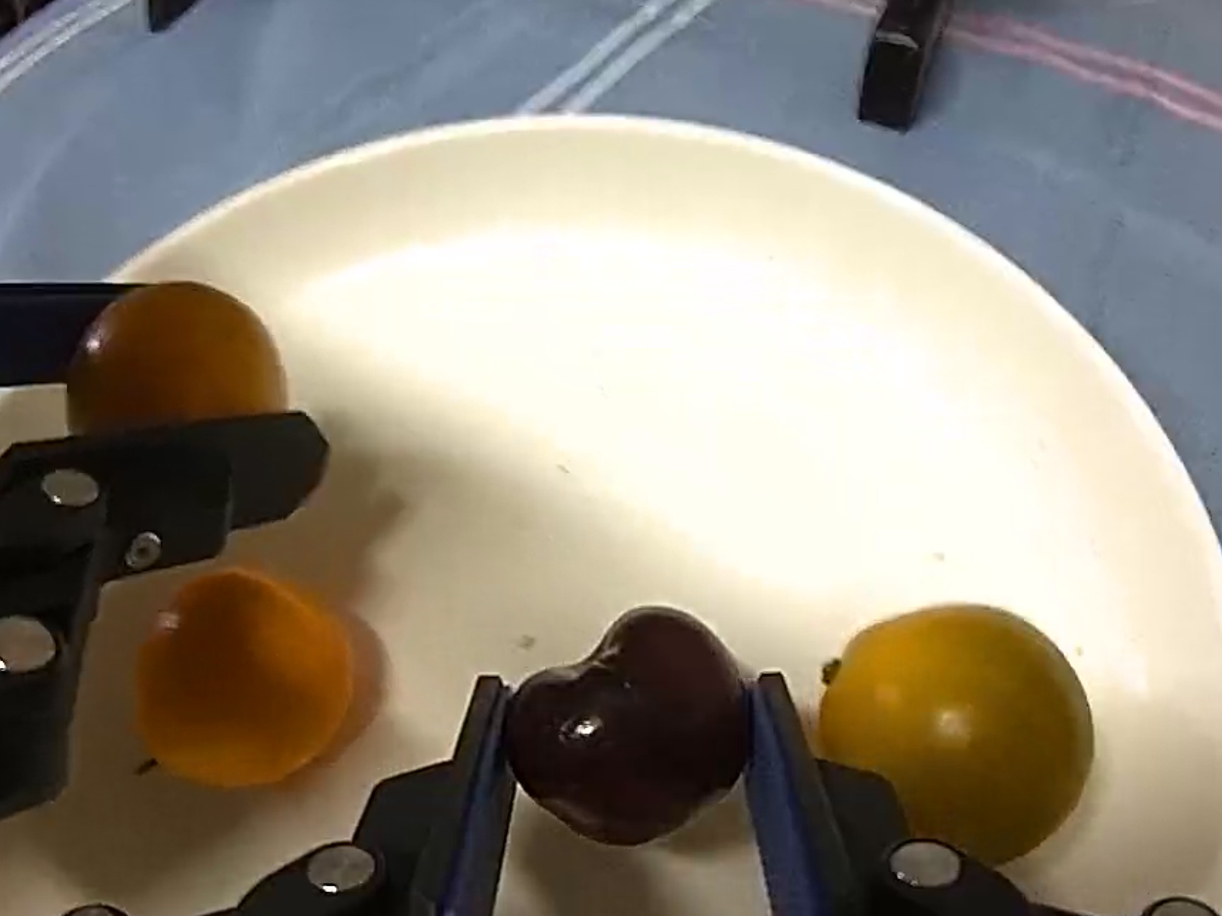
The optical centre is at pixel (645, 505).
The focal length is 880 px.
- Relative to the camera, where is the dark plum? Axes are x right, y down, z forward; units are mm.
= [-1, 30, 104]
